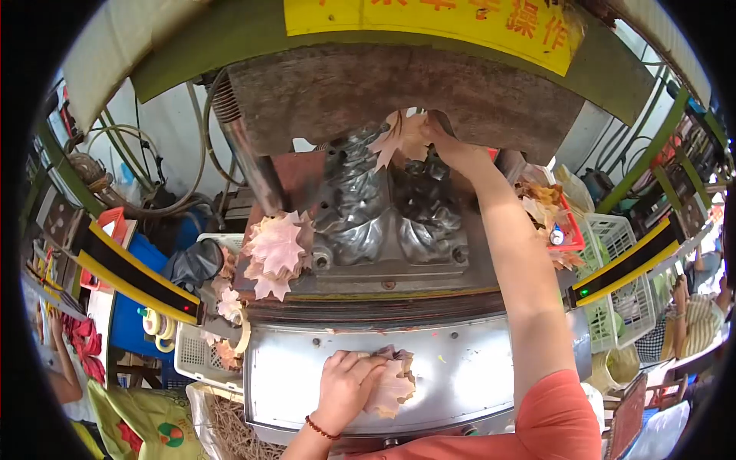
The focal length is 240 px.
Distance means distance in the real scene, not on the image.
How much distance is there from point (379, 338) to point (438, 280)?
0.532 ft

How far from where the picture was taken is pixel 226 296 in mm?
578

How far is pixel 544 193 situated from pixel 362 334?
506 millimetres

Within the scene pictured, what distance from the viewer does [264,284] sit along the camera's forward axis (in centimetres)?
31.2

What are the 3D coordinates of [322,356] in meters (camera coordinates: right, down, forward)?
(-0.104, 0.212, 0.366)

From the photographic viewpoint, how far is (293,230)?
32.0 centimetres

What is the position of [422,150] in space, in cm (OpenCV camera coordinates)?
(6.5, -13.4, 35.2)

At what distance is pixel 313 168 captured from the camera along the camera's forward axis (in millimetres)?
428

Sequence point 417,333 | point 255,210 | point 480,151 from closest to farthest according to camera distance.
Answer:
point 480,151
point 255,210
point 417,333

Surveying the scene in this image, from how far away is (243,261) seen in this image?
324 mm

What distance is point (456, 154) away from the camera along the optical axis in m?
0.28

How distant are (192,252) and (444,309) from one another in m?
0.74

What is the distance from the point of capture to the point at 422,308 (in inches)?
14.22

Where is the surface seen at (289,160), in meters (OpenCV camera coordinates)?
(-0.187, -0.153, 0.437)

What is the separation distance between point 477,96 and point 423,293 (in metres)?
0.29

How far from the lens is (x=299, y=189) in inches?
15.87

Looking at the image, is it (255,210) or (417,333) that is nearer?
(255,210)

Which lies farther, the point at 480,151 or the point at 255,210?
the point at 255,210

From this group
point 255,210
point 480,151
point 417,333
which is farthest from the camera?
point 417,333

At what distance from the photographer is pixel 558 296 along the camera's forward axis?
20.9 centimetres

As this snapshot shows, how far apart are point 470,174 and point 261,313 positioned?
0.39m

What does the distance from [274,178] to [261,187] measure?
0.91 inches
